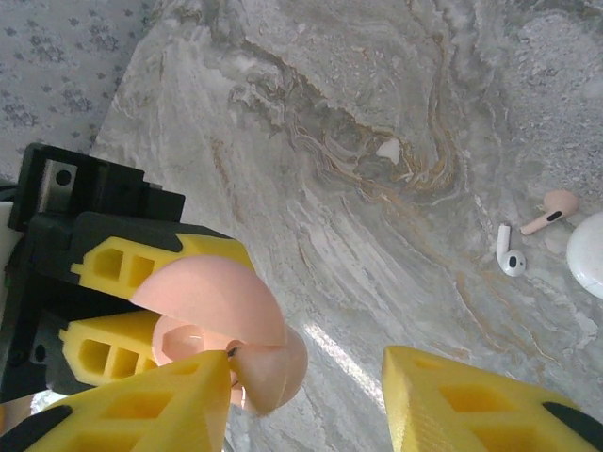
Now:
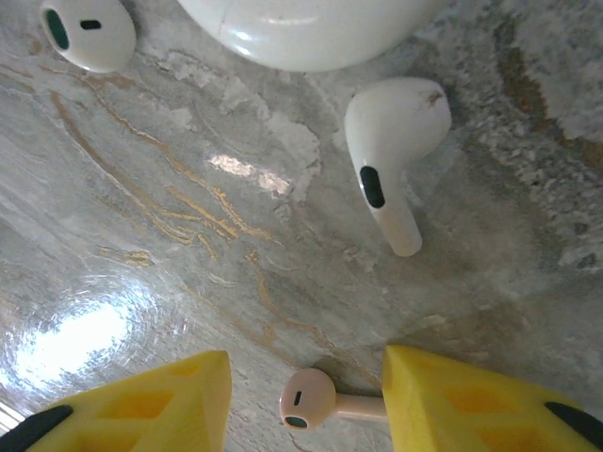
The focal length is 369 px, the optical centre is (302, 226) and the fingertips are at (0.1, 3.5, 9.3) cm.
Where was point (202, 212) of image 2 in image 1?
[518, 340]
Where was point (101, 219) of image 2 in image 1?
[447, 328]
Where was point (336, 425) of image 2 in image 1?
out of view
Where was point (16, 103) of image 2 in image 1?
[433, 269]
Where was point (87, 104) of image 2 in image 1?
[476, 281]
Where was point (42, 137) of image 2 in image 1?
[437, 285]
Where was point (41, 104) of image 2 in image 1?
[449, 274]
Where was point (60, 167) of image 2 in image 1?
[438, 299]
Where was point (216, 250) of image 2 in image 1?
[517, 360]
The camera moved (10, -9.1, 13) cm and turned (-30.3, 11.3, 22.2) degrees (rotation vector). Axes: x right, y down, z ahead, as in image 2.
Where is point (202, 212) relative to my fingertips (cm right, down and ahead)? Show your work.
In image 1: (518, 340)
Lens distortion: small
Without the rotation = (518, 340) rotated by (30.3, -11.3, -22.2) degrees = (423, 71)
Parallax in x = 423 - 202 = 221 px
Pixels from centre = 423 - 302 = 121 px
Depth = (focal length · move right - pixels from centre · move ahead) / parallax = (369 · 10 - 121 · 13) / 221 = (3690 - 1573) / 221 = 2117 / 221 = 9.6 cm
Right of the camera = (x - centre x) · depth / focal length = (202 - 302) · 9.6 / 369 = -2.6 cm
Down from the camera = (y - centre y) · depth / focal length = (212 - 226) · 9.6 / 369 = -0.4 cm
Offset = (right, down, depth) - fingertips = (-2.6, -0.4, 9.6) - (0.1, 3.5, 9.3) = (-2.7, -3.9, 0.3) cm
Would the fingertips close on that exact spot? no
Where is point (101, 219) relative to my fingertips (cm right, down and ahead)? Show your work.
In image 1: (447, 328)
Lens distortion: small
Without the rotation = (447, 328) rotated by (30.3, -11.3, -22.2) degrees = (360, 85)
Parallax in x = 360 - 101 = 259 px
Pixels from centre = 360 - 302 = 58 px
Depth = (focal length · move right - pixels from centre · move ahead) / parallax = (369 · 10 - 58 · 13) / 259 = (3690 - 754) / 259 = 2936 / 259 = 11.3 cm
Right of the camera = (x - centre x) · depth / focal length = (101 - 302) · 11.3 / 369 = -6.2 cm
Down from the camera = (y - centre y) · depth / focal length = (219 - 226) · 11.3 / 369 = -0.2 cm
Offset = (right, down, depth) - fingertips = (-6.2, -0.2, 11.3) - (0.1, 3.5, 9.3) = (-6.3, -3.7, 2.0) cm
Would the fingertips close on that exact spot? no
